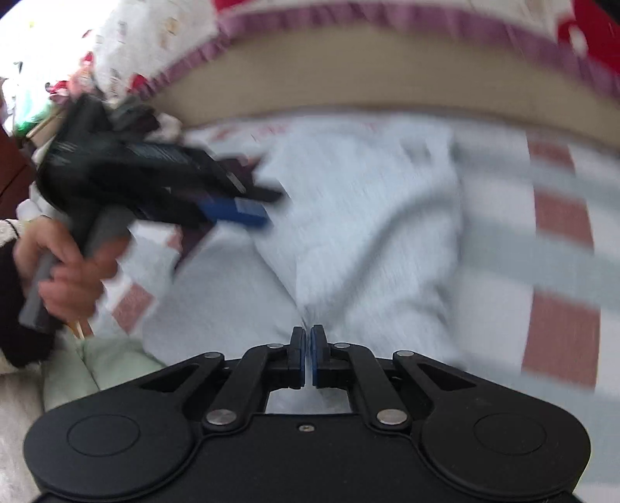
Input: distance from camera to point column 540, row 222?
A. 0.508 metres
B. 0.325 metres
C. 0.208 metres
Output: C
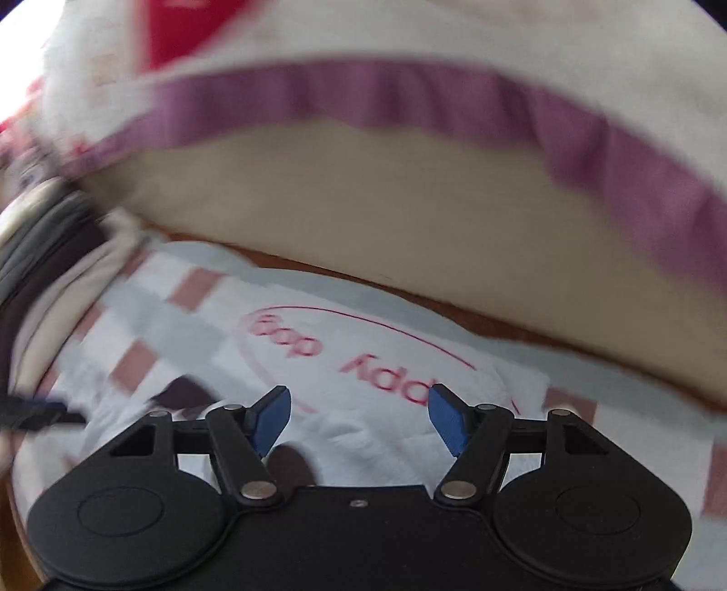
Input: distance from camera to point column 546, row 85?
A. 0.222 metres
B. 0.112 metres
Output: B
